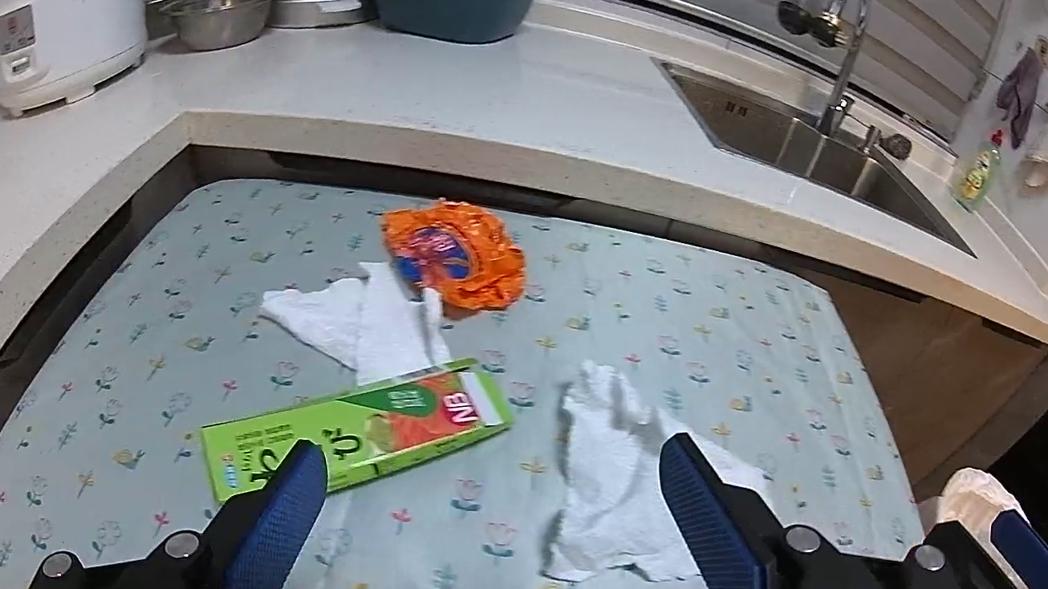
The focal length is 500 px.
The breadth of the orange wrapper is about 98 millimeters.
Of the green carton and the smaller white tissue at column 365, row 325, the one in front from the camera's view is the green carton.
